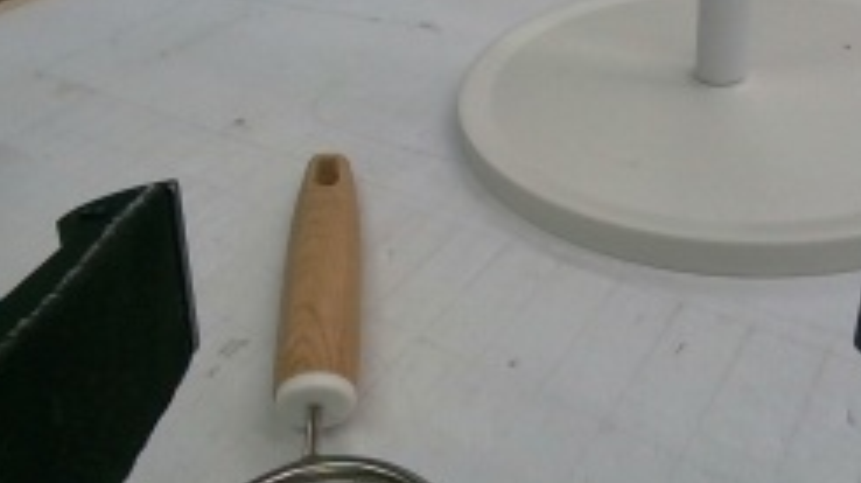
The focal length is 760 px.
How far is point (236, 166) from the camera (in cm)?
31.1
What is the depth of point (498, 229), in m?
0.252
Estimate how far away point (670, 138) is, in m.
0.260
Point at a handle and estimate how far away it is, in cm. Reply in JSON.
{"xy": [316, 351], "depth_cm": 19.1}
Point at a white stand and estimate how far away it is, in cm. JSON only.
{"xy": [708, 176], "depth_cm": 23.9}
